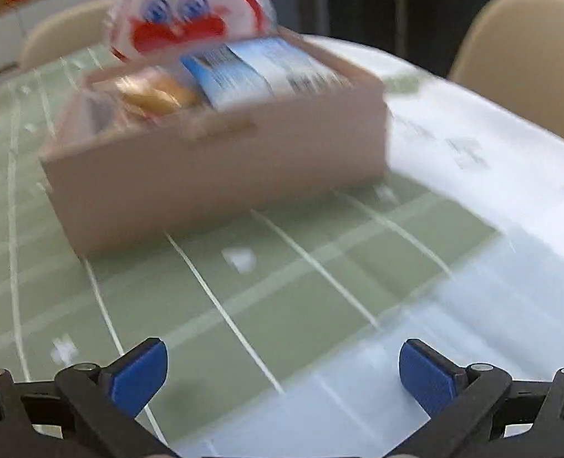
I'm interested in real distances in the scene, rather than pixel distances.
* **distance between the point at (147, 457) and the point at (319, 443):** 9.6 centimetres
* **the point at (466, 99) depth (from camera):** 35.5 centimetres
* **camera depth of the point at (319, 443):** 13.5 centimetres
* **line length the point at (458, 220) to the point at (198, 138):** 15.1 centimetres
* **the point at (115, 29) depth estimate:** 47.5 centimetres
* **depth at the point at (147, 457):** 5.6 centimetres
